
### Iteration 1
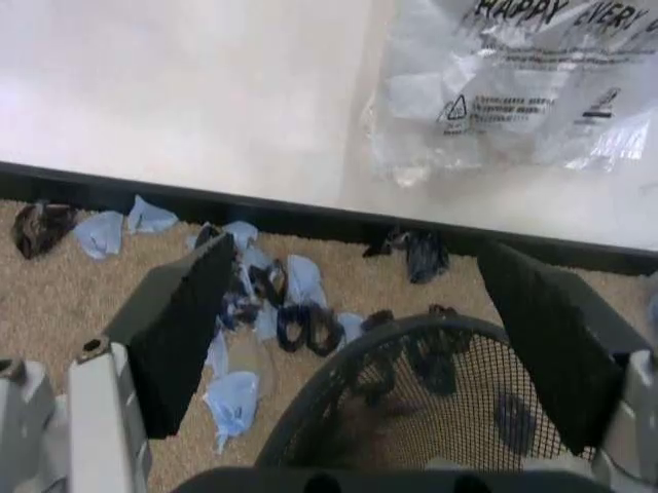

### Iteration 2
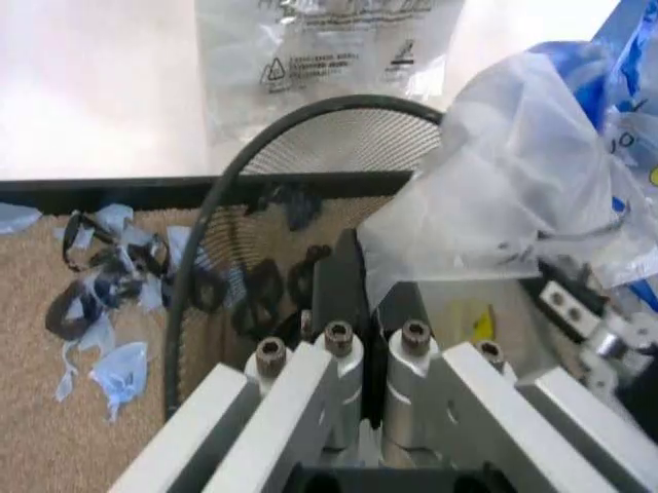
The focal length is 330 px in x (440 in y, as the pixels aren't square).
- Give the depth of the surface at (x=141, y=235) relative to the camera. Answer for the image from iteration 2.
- About 0.480 m
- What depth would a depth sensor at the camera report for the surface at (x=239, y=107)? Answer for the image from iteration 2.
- About 0.341 m
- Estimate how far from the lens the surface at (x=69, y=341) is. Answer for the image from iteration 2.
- About 0.409 m
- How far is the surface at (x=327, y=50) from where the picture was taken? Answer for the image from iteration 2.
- About 0.349 m
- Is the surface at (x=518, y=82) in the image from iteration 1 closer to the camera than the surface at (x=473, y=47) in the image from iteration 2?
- Yes
